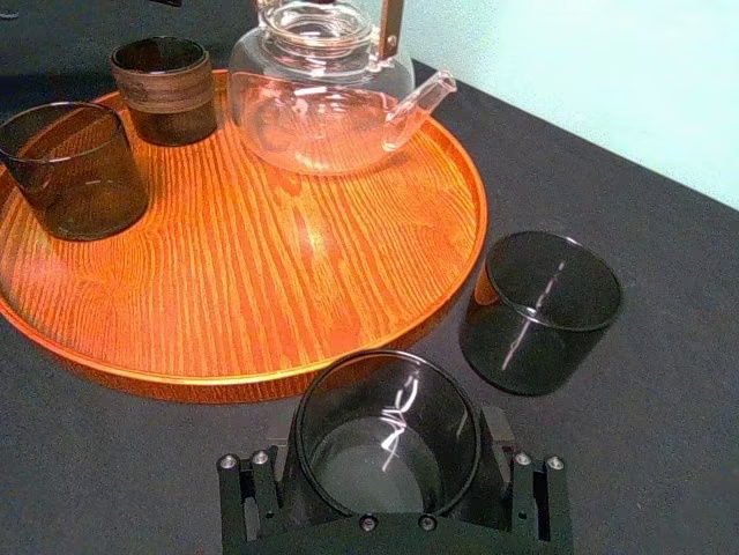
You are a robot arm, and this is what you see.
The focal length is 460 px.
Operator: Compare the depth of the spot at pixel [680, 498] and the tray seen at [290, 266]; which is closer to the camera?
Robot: the spot at pixel [680, 498]
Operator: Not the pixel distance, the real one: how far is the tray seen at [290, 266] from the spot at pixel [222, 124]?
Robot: roughly 7.1 inches
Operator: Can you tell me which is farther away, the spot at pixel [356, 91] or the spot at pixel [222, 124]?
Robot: the spot at pixel [222, 124]
